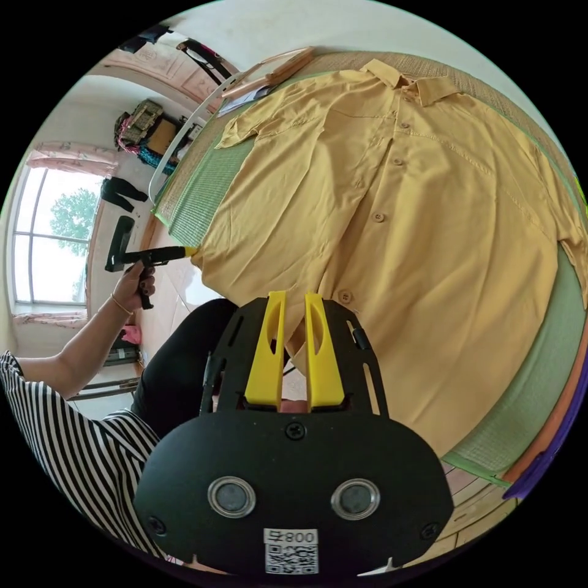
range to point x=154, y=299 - 206.4 cm
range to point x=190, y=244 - 41.0 cm
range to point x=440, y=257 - 16.3 cm
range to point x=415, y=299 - 17.7 cm
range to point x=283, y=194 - 27.4 cm
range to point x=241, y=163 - 34.8 cm
